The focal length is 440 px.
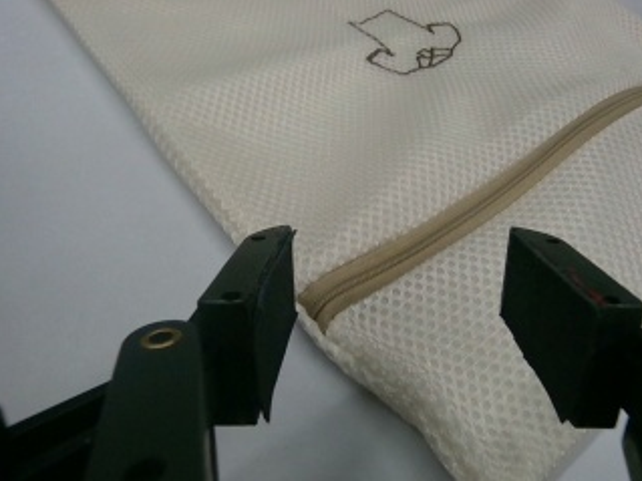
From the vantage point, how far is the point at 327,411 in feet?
0.425

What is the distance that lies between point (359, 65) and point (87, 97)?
0.136 metres

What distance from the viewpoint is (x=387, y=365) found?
0.441ft

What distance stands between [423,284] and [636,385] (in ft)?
0.297

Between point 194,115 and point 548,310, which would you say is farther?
point 194,115

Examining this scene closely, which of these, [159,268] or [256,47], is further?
[256,47]

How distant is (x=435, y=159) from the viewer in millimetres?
186

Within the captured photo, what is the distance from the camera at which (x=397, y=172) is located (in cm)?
18.2

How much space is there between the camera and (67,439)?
0.064 m

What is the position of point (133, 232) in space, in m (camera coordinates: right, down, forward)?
(-0.069, -0.003, 0.169)

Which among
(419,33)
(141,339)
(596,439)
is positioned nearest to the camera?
(141,339)

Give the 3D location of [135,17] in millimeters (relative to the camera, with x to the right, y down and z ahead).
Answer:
(-103, -126, 254)

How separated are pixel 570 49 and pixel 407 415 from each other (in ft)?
0.804

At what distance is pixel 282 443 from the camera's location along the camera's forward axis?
125 millimetres

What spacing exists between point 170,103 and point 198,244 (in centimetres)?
8.1

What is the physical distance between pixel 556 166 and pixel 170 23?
0.219 metres

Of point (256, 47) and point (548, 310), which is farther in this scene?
point (256, 47)

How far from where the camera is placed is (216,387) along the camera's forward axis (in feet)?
0.242

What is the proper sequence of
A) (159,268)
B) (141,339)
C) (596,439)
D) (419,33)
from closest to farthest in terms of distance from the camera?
(141,339) < (596,439) < (159,268) < (419,33)

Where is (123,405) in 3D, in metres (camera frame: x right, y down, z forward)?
(-0.024, 0.021, 0.057)

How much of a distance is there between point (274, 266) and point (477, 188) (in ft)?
0.403

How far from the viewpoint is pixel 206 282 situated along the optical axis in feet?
0.512

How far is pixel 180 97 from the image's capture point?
0.211 m
